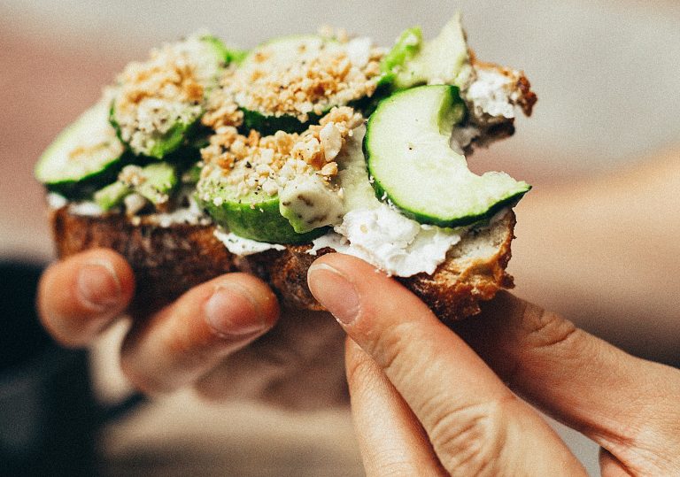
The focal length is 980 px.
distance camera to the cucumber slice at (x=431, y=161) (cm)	23.4
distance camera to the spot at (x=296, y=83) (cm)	25.6
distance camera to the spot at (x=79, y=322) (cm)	31.7
